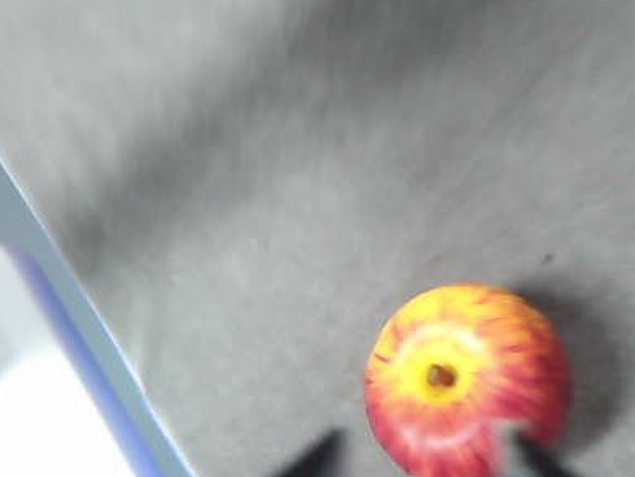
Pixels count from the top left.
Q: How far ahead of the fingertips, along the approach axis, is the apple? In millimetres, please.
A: 108
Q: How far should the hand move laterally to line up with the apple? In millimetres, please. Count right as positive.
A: +14
